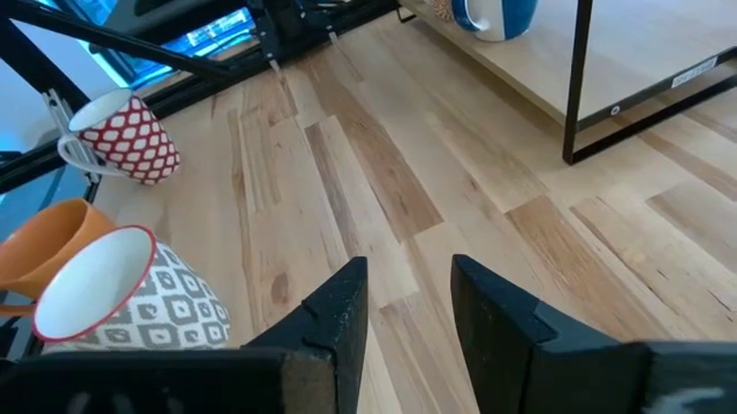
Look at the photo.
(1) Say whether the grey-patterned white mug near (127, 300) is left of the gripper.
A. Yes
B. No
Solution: A. Yes
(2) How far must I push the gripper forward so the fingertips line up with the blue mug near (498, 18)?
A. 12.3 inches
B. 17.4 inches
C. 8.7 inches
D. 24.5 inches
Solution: A. 12.3 inches
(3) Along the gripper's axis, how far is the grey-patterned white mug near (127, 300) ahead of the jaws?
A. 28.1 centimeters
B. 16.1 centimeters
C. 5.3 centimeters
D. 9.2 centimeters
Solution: D. 9.2 centimeters
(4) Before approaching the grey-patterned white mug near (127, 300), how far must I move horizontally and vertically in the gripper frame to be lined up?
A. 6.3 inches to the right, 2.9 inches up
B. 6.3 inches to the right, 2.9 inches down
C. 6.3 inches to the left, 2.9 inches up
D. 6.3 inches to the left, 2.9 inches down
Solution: D. 6.3 inches to the left, 2.9 inches down
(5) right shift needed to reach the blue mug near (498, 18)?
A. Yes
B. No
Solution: A. Yes
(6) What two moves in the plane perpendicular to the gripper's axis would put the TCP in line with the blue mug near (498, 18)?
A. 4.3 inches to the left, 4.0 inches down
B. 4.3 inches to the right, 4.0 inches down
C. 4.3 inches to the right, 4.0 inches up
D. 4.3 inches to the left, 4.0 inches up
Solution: C. 4.3 inches to the right, 4.0 inches up
